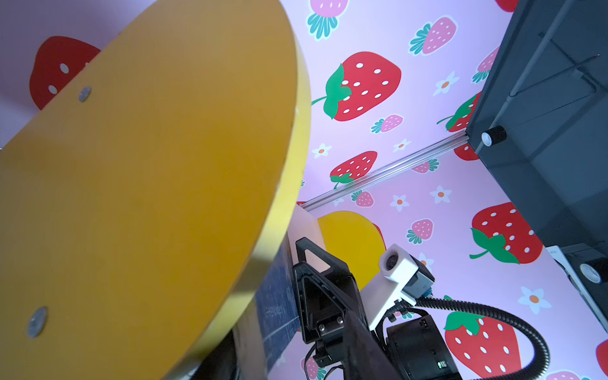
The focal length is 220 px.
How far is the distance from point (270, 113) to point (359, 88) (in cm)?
50.5

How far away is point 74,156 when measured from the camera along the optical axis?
118 mm

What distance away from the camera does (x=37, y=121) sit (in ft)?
0.537

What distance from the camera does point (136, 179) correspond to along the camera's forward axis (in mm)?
88

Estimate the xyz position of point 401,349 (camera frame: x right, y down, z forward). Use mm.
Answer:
(113, 173, 250)

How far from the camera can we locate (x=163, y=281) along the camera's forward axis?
66mm

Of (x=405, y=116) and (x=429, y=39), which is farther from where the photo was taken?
(x=405, y=116)

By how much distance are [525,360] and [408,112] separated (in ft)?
2.226

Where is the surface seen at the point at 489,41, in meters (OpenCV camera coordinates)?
(0.411, -0.307, 0.513)

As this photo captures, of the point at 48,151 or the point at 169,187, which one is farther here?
the point at 48,151

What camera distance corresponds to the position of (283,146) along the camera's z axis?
6.4 centimetres

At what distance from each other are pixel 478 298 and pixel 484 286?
1.41 inches

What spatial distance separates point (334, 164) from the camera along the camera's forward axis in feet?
2.468

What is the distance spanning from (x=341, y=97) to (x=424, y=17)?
7.62 inches

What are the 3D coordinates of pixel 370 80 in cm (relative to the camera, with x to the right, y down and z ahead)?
(15.0, -23.0, 50.9)

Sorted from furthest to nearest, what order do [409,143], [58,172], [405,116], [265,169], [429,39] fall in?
[409,143] > [405,116] > [429,39] > [58,172] > [265,169]

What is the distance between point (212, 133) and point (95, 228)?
6.7cm

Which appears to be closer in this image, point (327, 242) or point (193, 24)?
point (193, 24)

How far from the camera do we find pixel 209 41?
9.8cm

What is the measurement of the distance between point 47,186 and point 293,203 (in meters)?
0.156

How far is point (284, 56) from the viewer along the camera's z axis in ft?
0.249

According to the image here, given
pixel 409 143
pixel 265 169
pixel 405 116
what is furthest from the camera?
pixel 409 143

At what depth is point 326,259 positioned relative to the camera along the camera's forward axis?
272mm
